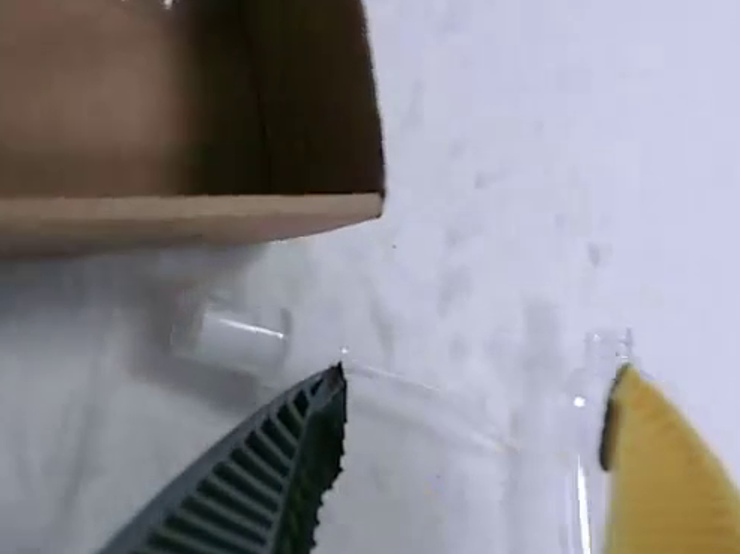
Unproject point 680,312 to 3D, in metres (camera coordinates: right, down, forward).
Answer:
(0.155, 0.018, 0.331)

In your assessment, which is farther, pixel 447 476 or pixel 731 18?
pixel 731 18

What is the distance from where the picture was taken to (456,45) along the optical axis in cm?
27.0

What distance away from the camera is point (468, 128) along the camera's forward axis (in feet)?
0.87

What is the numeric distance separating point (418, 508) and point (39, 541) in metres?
0.11

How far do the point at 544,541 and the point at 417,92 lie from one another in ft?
0.57

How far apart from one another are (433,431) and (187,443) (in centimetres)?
8.5

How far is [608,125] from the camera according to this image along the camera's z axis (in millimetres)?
322

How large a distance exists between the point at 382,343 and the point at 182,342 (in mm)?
67

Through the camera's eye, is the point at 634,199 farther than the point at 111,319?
Yes

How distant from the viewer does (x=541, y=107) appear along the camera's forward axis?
0.29m

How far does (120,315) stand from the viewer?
0.577 ft

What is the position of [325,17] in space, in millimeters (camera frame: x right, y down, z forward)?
(-11, -67, 176)

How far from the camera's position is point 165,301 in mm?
183

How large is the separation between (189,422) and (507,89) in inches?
7.39

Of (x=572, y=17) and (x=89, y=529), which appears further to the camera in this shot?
(x=572, y=17)

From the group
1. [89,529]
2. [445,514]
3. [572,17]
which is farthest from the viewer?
[572,17]

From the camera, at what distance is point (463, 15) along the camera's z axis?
0.27 metres

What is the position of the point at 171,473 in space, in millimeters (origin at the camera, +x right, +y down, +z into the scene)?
(-51, 51, 176)

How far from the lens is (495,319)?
0.832 ft

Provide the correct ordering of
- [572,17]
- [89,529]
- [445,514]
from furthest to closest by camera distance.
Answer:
[572,17] > [445,514] > [89,529]

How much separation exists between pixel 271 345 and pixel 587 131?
0.634 feet

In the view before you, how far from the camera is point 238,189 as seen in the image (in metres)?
0.20
